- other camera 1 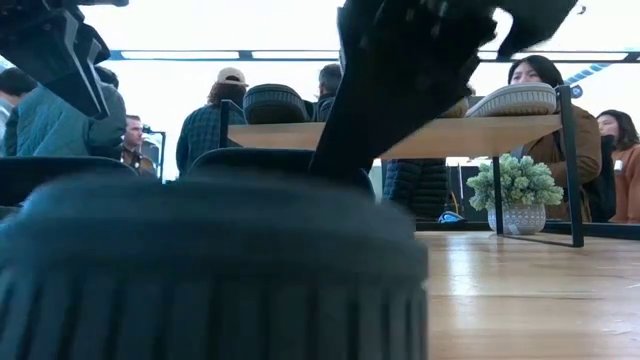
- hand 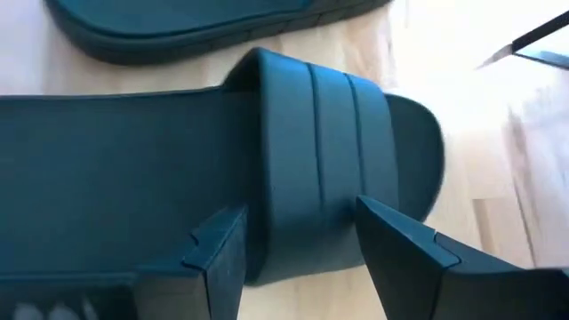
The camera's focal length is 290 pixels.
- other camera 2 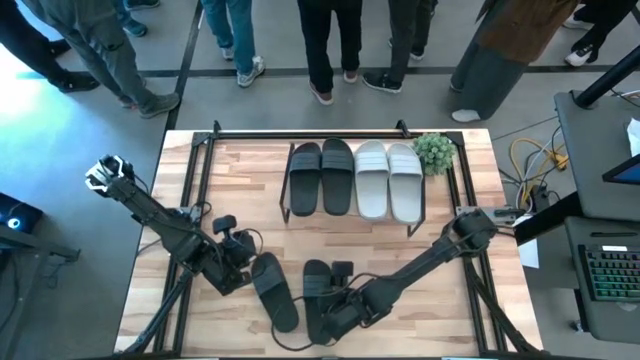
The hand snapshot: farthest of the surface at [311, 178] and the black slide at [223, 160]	The black slide at [223, 160]
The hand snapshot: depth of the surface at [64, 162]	127 millimetres
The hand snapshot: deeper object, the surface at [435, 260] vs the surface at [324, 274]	The surface at [324, 274]
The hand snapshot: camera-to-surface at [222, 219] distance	84 millimetres
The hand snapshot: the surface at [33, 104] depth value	129 millimetres
